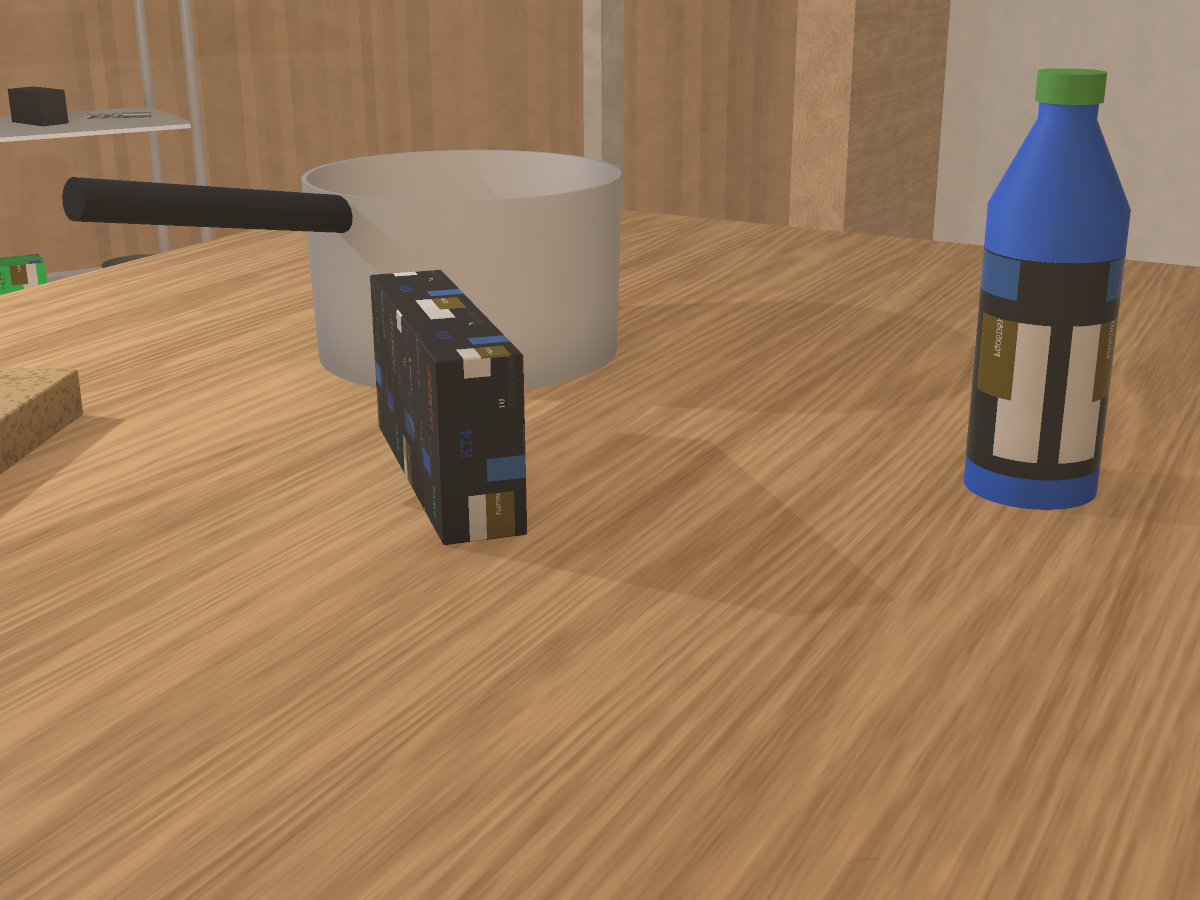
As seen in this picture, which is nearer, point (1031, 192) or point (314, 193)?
point (1031, 192)

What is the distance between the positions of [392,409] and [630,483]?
13.1 cm

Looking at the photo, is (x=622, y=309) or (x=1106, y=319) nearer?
(x=1106, y=319)

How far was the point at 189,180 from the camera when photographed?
3521mm

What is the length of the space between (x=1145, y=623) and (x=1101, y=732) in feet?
0.309

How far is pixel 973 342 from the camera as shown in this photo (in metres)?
0.974

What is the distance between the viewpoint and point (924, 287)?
3.671ft

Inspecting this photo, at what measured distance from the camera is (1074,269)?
658 mm

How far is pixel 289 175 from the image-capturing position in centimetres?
364.7

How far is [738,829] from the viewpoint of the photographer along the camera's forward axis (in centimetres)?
45.4

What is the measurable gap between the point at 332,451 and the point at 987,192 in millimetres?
3455

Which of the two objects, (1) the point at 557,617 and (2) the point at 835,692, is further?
(1) the point at 557,617

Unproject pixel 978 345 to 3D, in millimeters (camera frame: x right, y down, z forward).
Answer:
(181, -50, 702)

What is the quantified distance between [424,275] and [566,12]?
3.316 m

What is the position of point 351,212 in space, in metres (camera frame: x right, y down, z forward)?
(-0.144, -0.138, 0.850)

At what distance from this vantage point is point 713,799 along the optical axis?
1.542 feet

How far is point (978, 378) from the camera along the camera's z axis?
70.4cm
